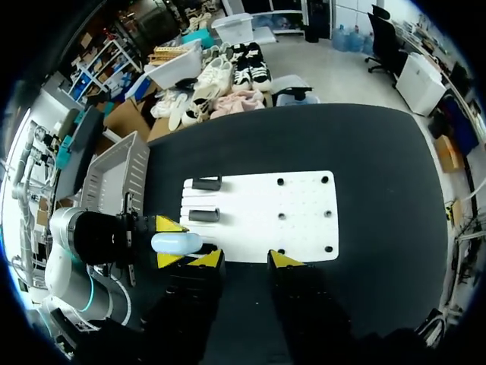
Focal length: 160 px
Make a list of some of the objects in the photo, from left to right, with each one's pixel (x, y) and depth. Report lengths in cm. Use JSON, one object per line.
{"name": "white plastic bin", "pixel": [188, 65], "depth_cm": 75.6}
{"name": "white sneaker", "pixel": [200, 106], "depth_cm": 64.3}
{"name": "black and white sneaker", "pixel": [241, 76], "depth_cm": 66.4}
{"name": "black and white sneaker", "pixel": [260, 73], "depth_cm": 64.1}
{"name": "white pegboard", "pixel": [296, 213], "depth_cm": 26.1}

